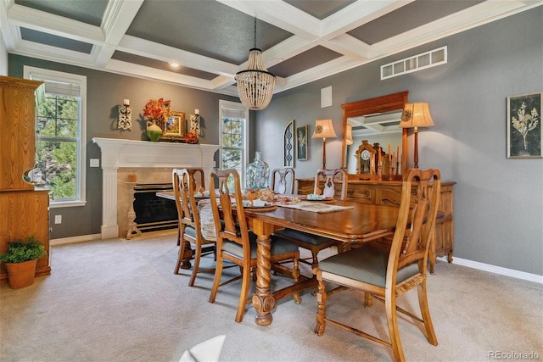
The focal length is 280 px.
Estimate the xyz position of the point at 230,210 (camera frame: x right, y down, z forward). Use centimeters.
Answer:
(-30, 21, 203)

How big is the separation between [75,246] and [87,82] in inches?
95.5

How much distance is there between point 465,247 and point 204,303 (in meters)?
2.84

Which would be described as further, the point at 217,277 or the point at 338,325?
the point at 217,277

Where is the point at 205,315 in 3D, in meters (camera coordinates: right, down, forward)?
(-0.47, 0.97, 2.02)

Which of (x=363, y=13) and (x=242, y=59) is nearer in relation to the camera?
(x=363, y=13)

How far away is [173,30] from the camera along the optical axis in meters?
3.45

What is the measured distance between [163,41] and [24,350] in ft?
11.7

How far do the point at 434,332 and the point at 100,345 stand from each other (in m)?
2.05

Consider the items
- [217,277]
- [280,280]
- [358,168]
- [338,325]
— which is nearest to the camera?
[338,325]

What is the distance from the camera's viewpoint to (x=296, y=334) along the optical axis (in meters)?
1.78

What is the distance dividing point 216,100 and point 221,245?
4.07m

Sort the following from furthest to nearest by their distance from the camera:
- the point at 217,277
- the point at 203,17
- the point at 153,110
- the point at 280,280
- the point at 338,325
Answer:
the point at 153,110 → the point at 203,17 → the point at 280,280 → the point at 217,277 → the point at 338,325

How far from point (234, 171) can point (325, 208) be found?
0.70m

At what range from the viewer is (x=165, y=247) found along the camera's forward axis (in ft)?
12.5

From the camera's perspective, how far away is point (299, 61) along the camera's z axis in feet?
14.5

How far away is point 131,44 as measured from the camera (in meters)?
3.62

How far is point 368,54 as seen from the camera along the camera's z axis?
12.7 feet

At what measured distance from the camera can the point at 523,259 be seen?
2.74 meters

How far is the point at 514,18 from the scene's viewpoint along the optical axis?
9.07ft

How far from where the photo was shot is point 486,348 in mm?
1642

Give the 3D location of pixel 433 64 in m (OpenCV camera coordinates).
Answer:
(1.92, -1.39, 3.35)

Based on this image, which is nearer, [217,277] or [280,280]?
[217,277]
